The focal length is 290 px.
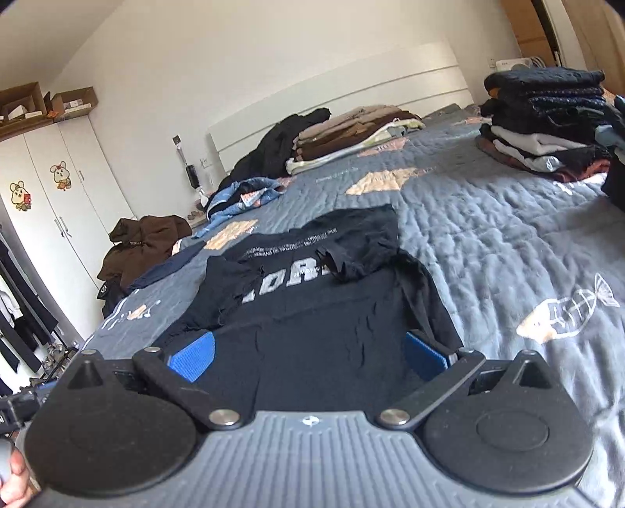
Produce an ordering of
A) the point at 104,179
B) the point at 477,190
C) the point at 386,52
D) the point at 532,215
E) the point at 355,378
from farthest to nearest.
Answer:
the point at 104,179, the point at 386,52, the point at 477,190, the point at 532,215, the point at 355,378

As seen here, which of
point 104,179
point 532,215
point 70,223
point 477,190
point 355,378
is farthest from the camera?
point 104,179

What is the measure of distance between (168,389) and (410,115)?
1696mm

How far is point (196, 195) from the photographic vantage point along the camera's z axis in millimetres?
2172

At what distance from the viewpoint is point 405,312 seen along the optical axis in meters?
0.323

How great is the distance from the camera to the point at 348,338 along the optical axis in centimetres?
32.4

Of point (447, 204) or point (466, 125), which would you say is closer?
point (447, 204)

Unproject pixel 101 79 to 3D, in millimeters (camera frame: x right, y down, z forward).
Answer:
(-1860, -1647, 1717)

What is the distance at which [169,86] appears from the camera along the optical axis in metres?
1.753

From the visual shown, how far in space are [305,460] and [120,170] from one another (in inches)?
113.08

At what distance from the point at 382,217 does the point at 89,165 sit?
2.604 metres

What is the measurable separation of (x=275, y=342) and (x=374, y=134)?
1264 mm

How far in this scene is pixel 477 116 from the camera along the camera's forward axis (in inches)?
46.24

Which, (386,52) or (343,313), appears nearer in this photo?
(343,313)

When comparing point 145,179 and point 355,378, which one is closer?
point 355,378

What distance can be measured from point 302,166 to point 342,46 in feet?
3.059

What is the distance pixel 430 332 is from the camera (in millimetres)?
274

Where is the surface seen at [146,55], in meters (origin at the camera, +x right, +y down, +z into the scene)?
(-1.307, -1.670, 1.619)

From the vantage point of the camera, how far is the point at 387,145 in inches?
47.96

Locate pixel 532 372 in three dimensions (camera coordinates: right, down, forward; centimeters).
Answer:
(7.1, 3.5, 6.7)

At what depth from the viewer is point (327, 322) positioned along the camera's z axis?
0.367 metres

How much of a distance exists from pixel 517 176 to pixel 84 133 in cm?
300.4

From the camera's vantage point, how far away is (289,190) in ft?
3.832
